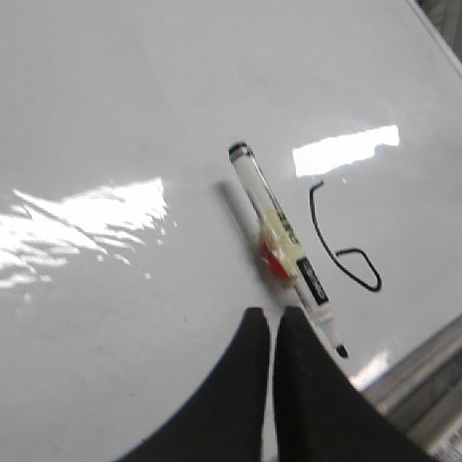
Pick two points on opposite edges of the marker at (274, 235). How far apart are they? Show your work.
True size ≈ 13.7 cm
Opposite edges: (229, 150), (335, 349)
Apparent size = sqrt((335 - 229)^2 + (349 - 150)^2) = 225 px
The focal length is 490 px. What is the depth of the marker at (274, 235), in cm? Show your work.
Depth = focal length * true size / apparent size = 490 * 13.7 / 225 = 29.8 cm
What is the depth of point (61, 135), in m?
0.275
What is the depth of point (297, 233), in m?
0.330
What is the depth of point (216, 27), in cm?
39.5
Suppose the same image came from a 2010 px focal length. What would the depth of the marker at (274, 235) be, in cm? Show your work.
Depth = focal length * true size / apparent size = 2010 * 13.7 / 225 = 122.4 cm
